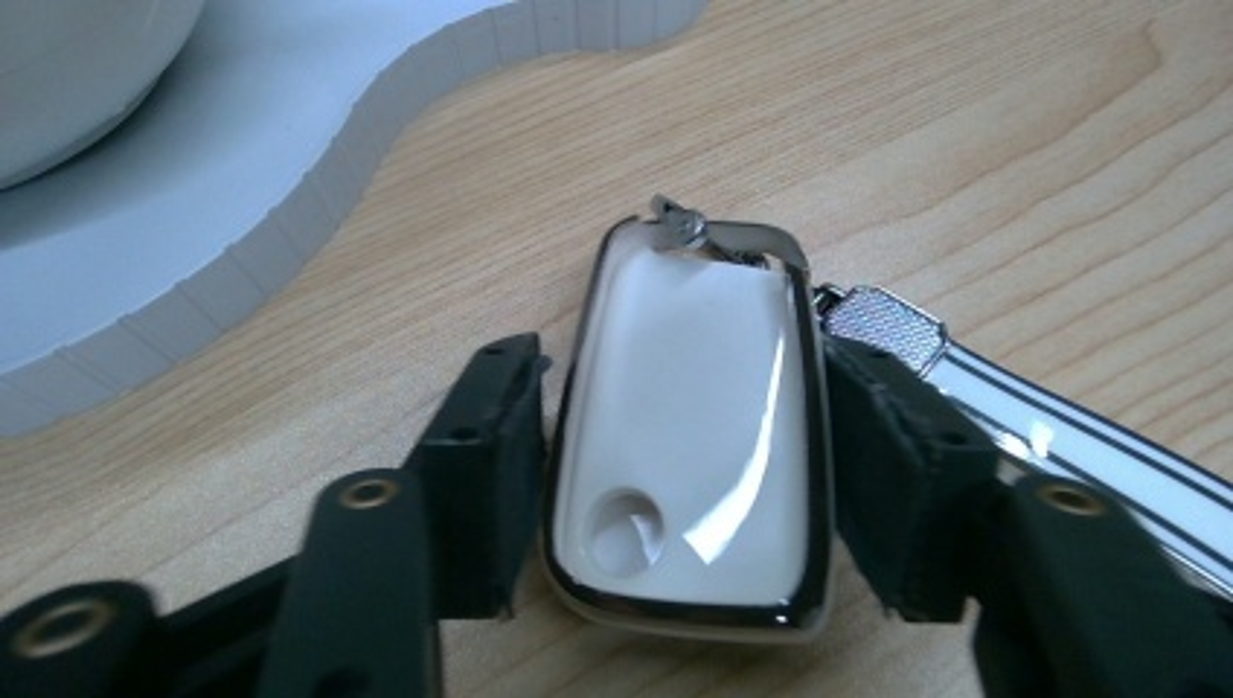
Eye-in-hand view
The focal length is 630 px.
depth reading for the key fob at pixel <687, 522>: 7.6cm
the key fob at pixel <687, 522> aperture needed: 3.4cm
